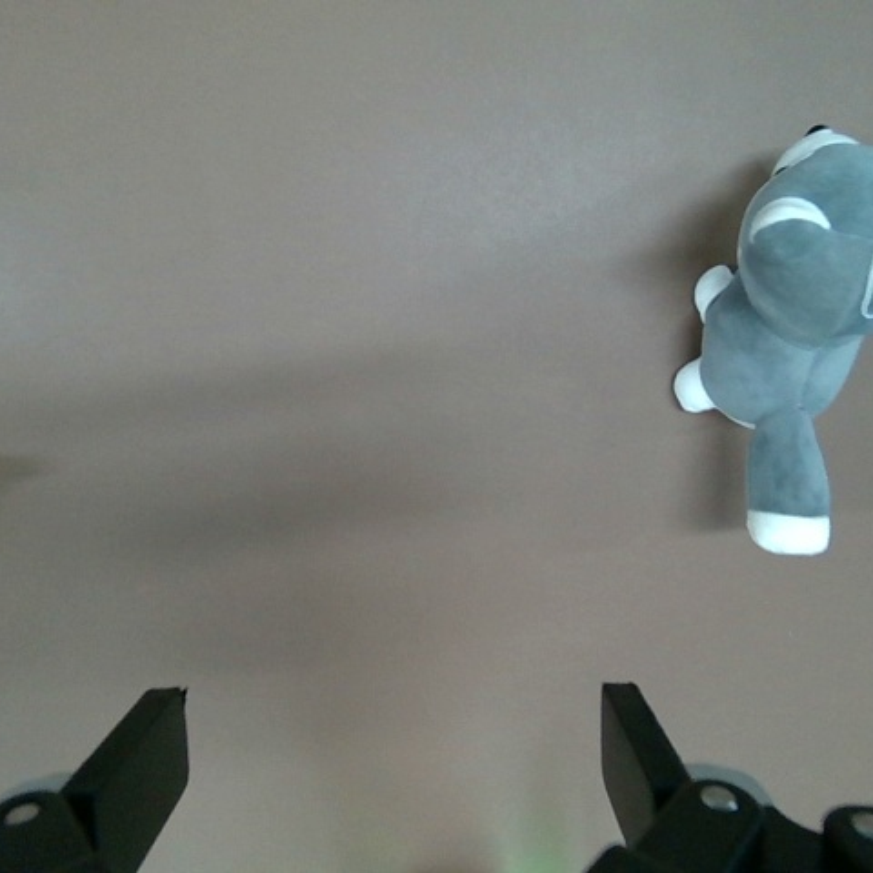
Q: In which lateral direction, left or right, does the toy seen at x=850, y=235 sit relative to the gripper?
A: For the toy seen at x=850, y=235, it's right.
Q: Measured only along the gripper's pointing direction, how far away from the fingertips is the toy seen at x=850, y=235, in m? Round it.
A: 0.24 meters.
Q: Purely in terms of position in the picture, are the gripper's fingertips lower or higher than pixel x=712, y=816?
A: In the picture, the gripper's fingertips appear higher than pixel x=712, y=816.
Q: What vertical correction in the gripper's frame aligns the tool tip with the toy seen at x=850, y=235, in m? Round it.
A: Move 0.15 meters up.
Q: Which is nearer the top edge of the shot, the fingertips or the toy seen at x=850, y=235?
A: The toy seen at x=850, y=235 is nearer the top of the shot than the fingertips.
